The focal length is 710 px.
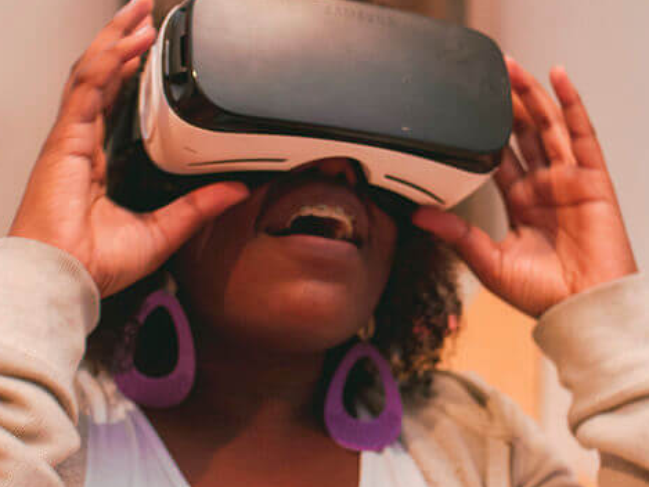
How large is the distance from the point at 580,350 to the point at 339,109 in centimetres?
32

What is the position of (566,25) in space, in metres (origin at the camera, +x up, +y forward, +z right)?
(0.36, 1.17, 0.40)

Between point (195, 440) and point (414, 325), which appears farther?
point (414, 325)

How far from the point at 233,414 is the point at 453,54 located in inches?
15.9

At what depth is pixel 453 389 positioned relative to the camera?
856 mm

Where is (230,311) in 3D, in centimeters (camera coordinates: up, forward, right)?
(-6, 67, -9)

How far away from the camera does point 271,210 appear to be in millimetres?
652

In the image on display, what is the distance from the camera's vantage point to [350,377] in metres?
0.85

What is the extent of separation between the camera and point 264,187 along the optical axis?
0.65 metres

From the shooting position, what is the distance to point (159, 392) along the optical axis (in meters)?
0.70

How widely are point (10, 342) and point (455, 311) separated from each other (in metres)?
0.58

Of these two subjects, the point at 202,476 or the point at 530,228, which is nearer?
the point at 202,476

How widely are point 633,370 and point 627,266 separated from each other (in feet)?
0.39

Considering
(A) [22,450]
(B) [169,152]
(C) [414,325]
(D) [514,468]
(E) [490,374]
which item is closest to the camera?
(A) [22,450]

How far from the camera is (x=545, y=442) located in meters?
0.78

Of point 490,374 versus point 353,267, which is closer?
point 353,267

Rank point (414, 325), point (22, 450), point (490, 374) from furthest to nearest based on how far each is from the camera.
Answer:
point (490, 374), point (414, 325), point (22, 450)

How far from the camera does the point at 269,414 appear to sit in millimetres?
729

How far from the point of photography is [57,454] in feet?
1.66

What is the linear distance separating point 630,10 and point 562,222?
0.44m

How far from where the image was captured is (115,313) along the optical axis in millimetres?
787

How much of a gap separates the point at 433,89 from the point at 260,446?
378 millimetres

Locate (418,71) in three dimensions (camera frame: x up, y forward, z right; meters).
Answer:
(0.14, 0.59, 0.08)
